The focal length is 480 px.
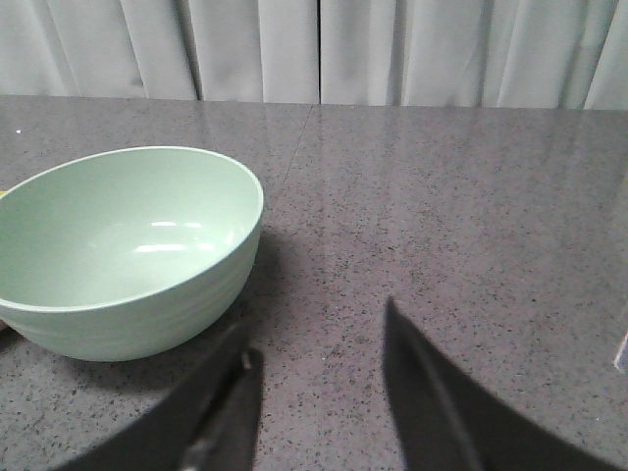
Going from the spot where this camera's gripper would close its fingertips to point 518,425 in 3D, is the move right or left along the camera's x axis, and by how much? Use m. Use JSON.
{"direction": "right", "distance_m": 0.027}

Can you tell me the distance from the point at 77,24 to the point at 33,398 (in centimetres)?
61.4

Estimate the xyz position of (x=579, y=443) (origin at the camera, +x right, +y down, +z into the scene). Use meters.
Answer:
(0.161, 0.131, 0.291)

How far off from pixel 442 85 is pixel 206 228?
17.81 inches

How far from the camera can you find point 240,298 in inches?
15.73

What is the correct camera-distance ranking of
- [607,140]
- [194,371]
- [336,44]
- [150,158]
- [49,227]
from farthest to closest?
[336,44]
[607,140]
[150,158]
[49,227]
[194,371]

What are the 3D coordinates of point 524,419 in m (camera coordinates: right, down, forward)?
(0.032, 0.029, 0.073)

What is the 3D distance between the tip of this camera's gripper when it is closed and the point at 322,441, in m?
0.205

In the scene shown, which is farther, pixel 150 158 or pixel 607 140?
pixel 607 140

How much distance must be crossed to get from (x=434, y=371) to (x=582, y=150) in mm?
615

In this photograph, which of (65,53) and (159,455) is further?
(65,53)

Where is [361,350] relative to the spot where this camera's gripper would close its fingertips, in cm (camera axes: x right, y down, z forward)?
(3.4, 6.0, 23.6)

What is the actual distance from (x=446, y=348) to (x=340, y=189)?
0.778ft

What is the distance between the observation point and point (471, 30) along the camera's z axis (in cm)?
66.2

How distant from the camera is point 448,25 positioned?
2.165 feet

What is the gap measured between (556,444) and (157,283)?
373mm

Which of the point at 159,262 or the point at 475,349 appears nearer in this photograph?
the point at 475,349

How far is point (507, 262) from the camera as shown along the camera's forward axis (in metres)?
0.430

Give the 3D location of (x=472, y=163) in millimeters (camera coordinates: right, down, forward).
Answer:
(195, -73, 584)

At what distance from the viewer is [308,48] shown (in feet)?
2.346

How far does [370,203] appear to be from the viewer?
515 mm

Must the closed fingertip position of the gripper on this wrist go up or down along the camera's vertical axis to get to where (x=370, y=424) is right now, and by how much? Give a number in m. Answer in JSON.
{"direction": "down", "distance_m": 0.093}

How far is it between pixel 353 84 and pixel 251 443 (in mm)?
683

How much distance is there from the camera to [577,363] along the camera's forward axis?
1.111ft

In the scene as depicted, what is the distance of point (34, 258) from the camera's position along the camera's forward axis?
1.217 ft

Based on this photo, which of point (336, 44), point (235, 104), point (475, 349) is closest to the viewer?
point (475, 349)

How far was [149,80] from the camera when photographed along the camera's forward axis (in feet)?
2.549
